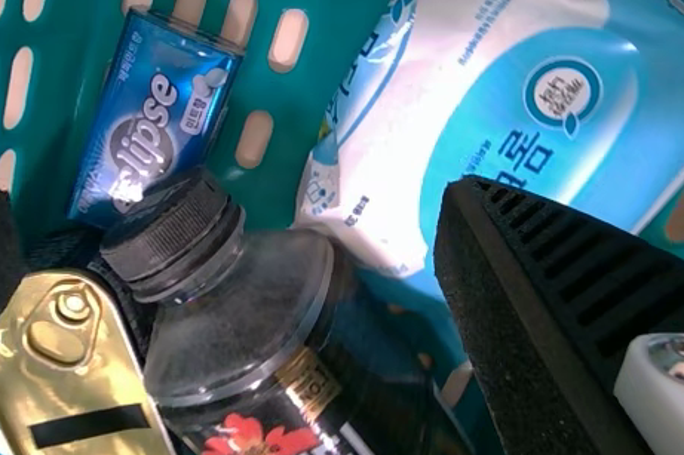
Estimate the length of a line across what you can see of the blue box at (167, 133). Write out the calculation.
True size ≈ 3.8 cm
Edges: (96, 111), (209, 146)
Apparent size = sqrt((209 - 96)^2 + (146 - 111)^2) = 118 px
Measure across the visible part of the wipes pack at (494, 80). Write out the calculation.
True size ≈ 9.5 cm
Edges: (386, 11), (673, 196)
Apparent size = sqrt((673 - 386)^2 + (196 - 11)^2) = 341 px
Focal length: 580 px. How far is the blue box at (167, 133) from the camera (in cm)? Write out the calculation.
Distance from the camera = focal length * true size / apparent size = 580 * 3.8 / 118 = 18.7 cm
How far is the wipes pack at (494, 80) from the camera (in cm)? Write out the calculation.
Distance from the camera = focal length * true size / apparent size = 580 * 9.5 / 341 = 16.2 cm
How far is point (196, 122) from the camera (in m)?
0.183
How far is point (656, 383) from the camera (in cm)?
5.9
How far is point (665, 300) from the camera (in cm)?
7.6
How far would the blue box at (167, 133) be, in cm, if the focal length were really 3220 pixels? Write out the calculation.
Distance from the camera = focal length * true size / apparent size = 3220 * 3.8 / 118 = 103.7 cm
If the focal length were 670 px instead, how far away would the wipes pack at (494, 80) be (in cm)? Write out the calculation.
Distance from the camera = focal length * true size / apparent size = 670 * 9.5 / 341 = 18.7 cm
